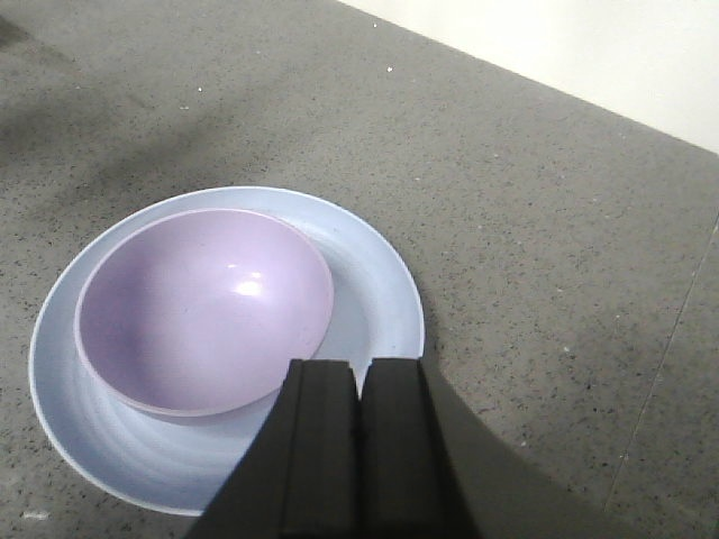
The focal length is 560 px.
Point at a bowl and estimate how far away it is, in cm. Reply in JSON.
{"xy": [196, 313], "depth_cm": 35.7}
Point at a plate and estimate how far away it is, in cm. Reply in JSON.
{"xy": [155, 463], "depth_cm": 29.3}
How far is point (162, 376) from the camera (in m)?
0.32
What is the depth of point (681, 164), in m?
0.52
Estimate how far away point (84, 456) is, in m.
0.28
